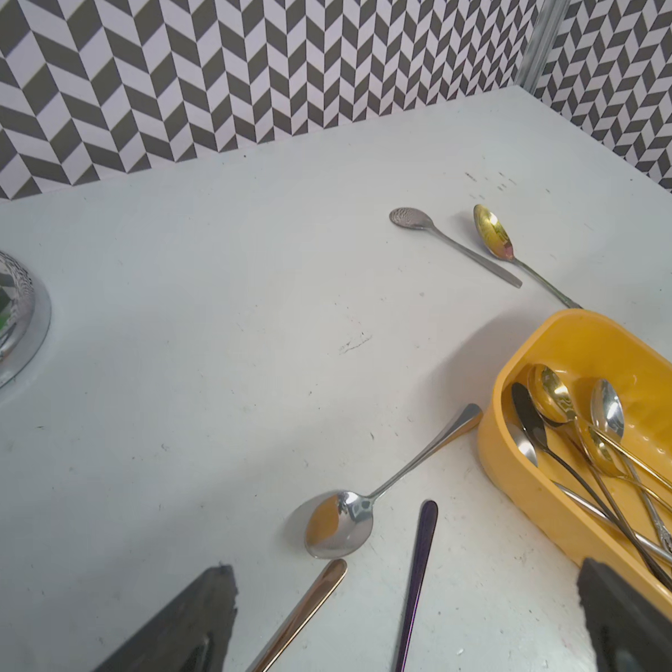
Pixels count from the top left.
<question>Compared with the spot now at the image centre, does the small silver spoon located at (453, 244) slip out of the picture earlier or later when the camera turns right?
(a) earlier
(b) later</question>
<answer>b</answer>
<question>With the least rotation, the arm should get the yellow storage box located at (495, 466) off the edge of the image. Should the camera yaw left or right?
(a) left
(b) right</question>
<answer>a</answer>
<question>If a horizontal line swept up the image from its bottom edge, which would it touch first, the purple handle located at (416, 583) or the small silver spoon located at (453, 244)?
(a) the purple handle
(b) the small silver spoon</question>
<answer>a</answer>
<question>Which of the small silver spoon located at (453, 244) or the rose-gold handle located at (306, 610) would a ball rolled straight from the camera at constant speed hit first, if aimed at each in turn?
(a) the rose-gold handle
(b) the small silver spoon</question>
<answer>a</answer>
<question>Suppose someone pokes the small silver spoon located at (453, 244) so it slides right in the picture; does it go toward the centre or away from the centre of the frame?
(a) away from the centre
(b) toward the centre</question>
<answer>a</answer>
